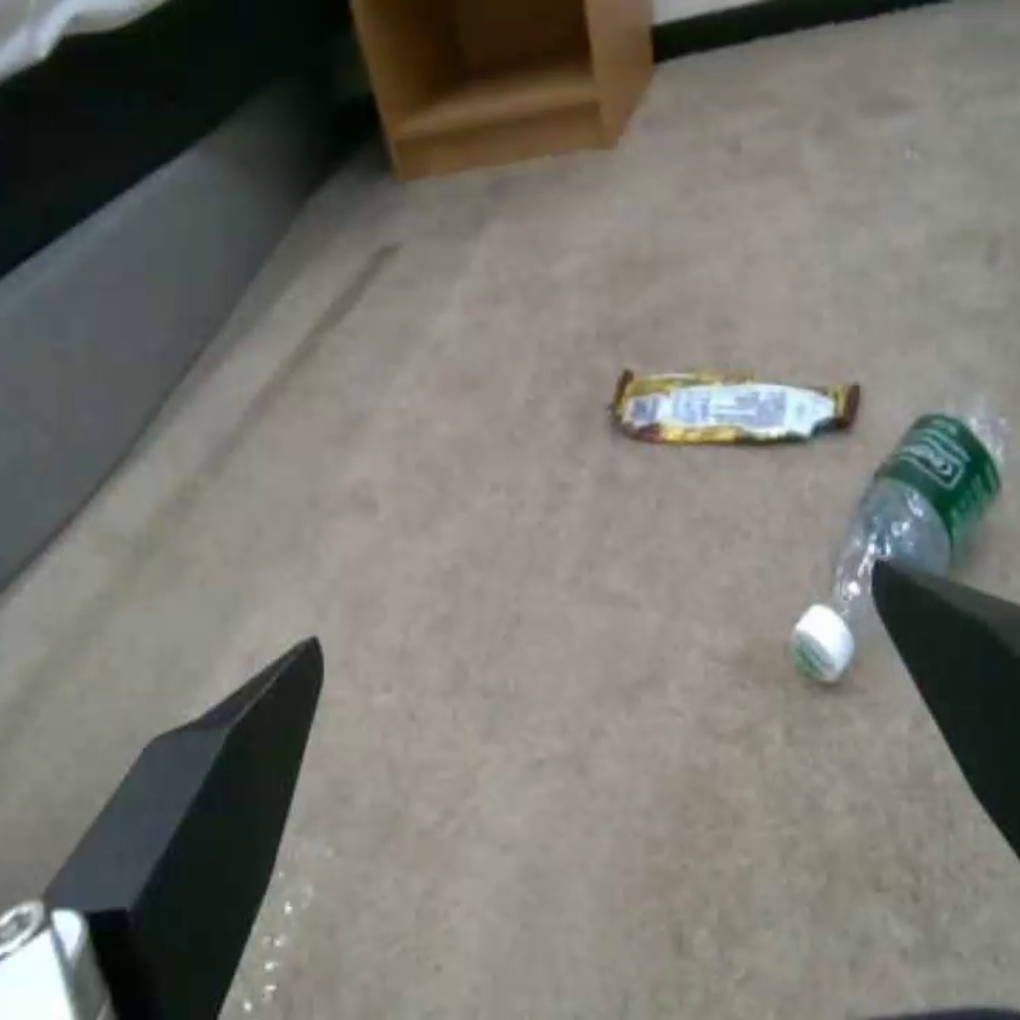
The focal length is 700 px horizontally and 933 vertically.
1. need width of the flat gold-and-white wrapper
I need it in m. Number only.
0.054
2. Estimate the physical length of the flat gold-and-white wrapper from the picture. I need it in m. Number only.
0.198
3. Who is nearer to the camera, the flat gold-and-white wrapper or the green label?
green label
